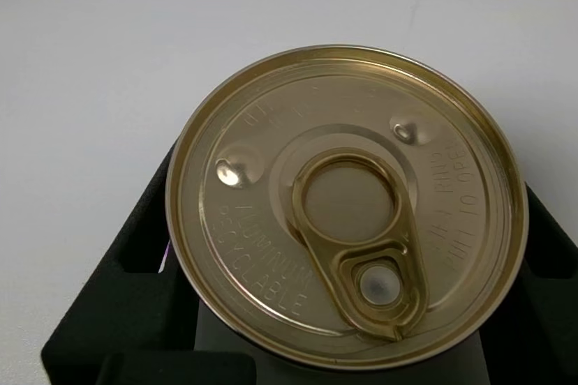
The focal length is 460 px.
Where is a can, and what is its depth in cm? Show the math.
Pixel: (345, 197)
Endpoints: (166, 207), (526, 207)
Span in the image = 526 - 166 = 360 px
Physical span ≈ 7.2 cm
Distance from the camera = focal length · physical span / span in the image = 460 · 7.2 / 360 = 9.2 cm
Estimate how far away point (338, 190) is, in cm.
9.3
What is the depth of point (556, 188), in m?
0.133
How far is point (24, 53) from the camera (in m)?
0.162
